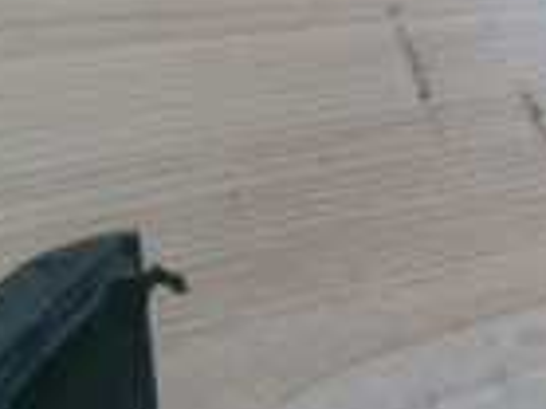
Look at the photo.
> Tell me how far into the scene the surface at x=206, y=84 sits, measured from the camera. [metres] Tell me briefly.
Around 0.178 m.
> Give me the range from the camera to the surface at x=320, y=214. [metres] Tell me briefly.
Looks like 0.158 m.
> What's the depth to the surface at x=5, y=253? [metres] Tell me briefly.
I'd estimate 0.157 m.
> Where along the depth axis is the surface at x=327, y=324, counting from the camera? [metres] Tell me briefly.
Looks like 0.145 m.
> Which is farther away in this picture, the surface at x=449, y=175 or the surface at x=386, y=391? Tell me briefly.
My answer is the surface at x=449, y=175.
